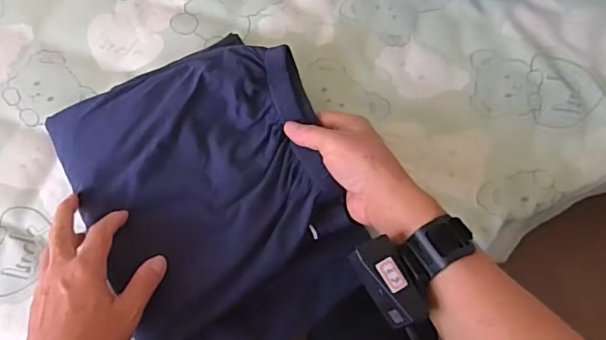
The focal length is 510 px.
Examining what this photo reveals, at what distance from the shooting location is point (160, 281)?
0.454 meters

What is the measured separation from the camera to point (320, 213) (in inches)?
19.44

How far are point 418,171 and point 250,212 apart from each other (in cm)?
19.8

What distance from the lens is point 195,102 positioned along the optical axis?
0.515m

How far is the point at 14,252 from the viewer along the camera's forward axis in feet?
1.614

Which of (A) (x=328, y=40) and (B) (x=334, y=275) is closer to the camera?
(B) (x=334, y=275)

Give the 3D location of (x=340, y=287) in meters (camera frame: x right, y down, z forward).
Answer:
(0.036, 0.119, 0.528)

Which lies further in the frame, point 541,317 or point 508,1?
point 508,1

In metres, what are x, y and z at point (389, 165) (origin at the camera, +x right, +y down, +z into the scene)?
(0.073, -0.004, 0.456)

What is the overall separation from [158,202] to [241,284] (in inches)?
4.55

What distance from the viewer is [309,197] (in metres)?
0.490

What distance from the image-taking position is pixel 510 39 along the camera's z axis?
63.8 cm

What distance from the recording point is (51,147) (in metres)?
0.528

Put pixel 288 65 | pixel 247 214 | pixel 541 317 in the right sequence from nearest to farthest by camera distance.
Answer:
pixel 541 317
pixel 247 214
pixel 288 65

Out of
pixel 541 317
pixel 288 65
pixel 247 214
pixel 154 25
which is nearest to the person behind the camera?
pixel 541 317

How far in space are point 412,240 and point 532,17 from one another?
0.387 m

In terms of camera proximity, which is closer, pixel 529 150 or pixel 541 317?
pixel 541 317

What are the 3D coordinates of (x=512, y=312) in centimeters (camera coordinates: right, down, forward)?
(14.4, 9.9, 37.8)

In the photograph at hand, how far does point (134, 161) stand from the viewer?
0.496 meters

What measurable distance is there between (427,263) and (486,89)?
0.282 metres

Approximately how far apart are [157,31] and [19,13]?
0.575 ft

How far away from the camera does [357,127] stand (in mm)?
475

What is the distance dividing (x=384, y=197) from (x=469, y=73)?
0.254 m
